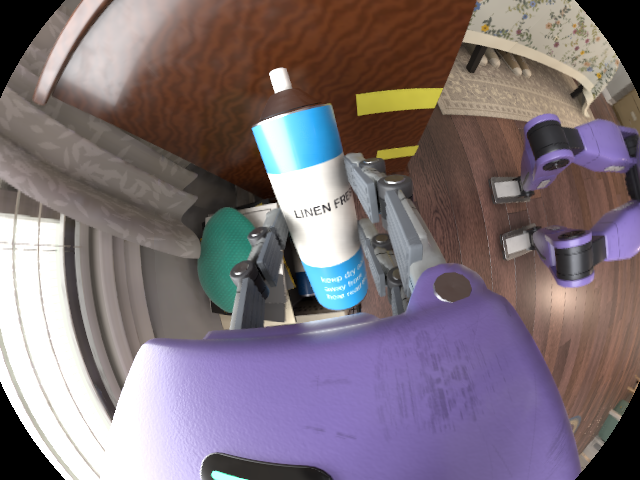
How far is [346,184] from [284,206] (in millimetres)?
46

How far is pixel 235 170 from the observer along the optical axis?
1.160 feet

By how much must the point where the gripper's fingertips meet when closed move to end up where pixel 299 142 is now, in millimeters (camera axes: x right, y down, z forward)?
(-11, -44, -34)

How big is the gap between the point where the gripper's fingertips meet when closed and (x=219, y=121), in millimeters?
191

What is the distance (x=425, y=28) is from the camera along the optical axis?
0.101 m

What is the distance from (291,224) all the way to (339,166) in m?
0.054

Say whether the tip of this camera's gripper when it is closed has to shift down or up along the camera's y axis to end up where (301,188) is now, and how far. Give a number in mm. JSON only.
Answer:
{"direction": "up", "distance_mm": 20}

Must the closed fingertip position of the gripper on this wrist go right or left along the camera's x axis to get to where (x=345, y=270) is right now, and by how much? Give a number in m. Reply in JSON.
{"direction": "right", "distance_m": 0.021}

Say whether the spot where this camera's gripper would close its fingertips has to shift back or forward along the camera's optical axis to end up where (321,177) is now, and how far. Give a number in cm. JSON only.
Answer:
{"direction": "back", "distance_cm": 2.0}

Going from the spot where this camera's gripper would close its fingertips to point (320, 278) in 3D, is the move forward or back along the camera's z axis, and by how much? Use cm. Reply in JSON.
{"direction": "forward", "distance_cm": 2.8}

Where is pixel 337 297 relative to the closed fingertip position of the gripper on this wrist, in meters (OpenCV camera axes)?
(0.016, 0.064, 0.039)

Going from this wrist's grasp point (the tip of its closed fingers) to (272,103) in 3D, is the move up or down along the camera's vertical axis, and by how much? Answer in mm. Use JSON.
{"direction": "up", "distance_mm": 72}

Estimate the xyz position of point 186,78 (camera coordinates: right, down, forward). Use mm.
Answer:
(-125, -151, 128)

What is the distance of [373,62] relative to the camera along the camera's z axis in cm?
15.3

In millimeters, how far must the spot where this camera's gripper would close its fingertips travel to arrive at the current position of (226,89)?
170

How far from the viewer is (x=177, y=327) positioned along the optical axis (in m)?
0.334

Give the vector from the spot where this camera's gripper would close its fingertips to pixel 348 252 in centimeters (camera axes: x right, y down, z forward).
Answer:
(2.3, 2.2, 1.6)

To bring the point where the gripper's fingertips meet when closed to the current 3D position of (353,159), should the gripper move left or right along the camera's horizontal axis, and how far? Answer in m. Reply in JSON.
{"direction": "right", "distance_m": 0.021}

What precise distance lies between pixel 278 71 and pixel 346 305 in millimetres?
199

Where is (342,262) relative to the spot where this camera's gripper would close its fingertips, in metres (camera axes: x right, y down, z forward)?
(0.018, 0.030, 0.017)
